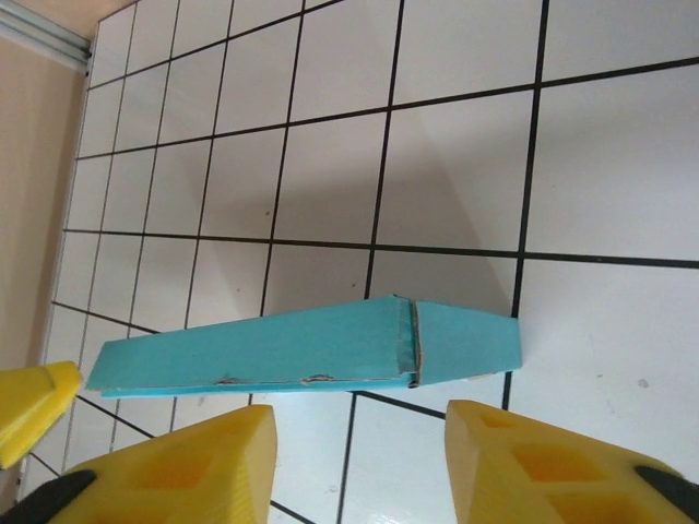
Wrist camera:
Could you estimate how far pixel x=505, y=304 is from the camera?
0.247 metres
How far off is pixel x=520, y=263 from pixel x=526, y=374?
0.062 metres
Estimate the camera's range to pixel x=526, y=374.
0.236 metres
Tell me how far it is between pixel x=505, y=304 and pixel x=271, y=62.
0.294 metres
